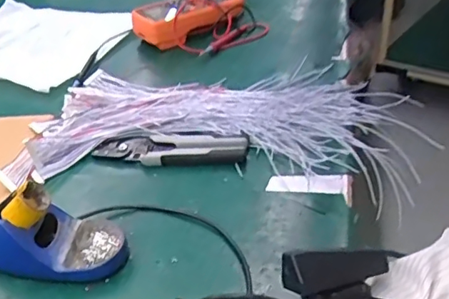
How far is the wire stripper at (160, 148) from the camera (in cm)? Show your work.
Edge pixels: (93, 150), (247, 150)
Physical size ≈ 19.3 cm
Apparent size = 247 − 93 = 154 px
Focal length ≈ 540 px
Distance = focal length × physical size / apparent size = 540 × 19.3 / 154 = 67.7 cm
